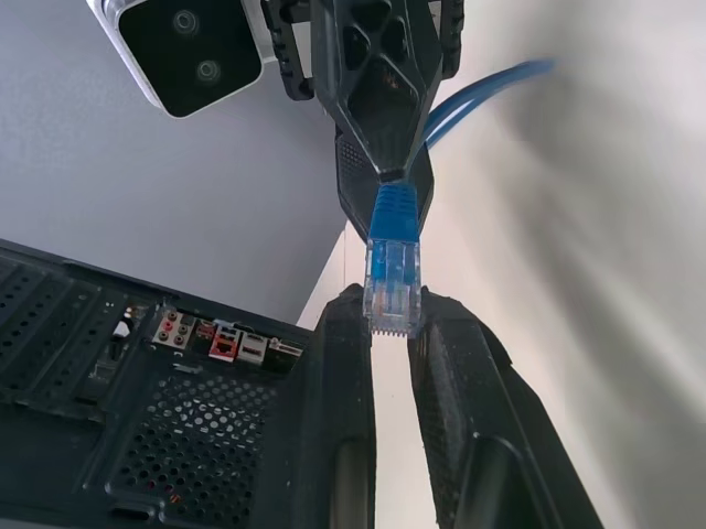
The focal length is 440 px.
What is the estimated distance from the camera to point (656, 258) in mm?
149

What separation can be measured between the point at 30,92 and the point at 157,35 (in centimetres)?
72.8

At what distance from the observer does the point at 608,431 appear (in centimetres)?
14.5

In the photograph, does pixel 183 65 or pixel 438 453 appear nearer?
pixel 438 453

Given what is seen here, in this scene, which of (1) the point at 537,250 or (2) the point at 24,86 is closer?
(1) the point at 537,250

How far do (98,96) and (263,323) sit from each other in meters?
0.550

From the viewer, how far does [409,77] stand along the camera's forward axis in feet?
0.302

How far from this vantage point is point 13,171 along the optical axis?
0.716 meters

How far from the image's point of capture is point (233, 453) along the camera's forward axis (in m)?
0.277

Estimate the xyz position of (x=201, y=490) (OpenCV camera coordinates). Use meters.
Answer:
(-0.089, 0.132, 0.252)

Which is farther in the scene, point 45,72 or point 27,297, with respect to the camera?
point 45,72

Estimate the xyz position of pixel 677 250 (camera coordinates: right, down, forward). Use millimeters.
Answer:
(109, -5, 143)

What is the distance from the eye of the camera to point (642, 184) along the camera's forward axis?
0.164 m

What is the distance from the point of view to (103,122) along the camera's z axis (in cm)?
69.7

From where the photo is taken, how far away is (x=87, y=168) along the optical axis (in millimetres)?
725

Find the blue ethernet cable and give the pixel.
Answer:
[395,248]

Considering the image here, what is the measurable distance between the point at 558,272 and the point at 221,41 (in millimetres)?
163

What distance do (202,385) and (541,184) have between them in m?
0.253
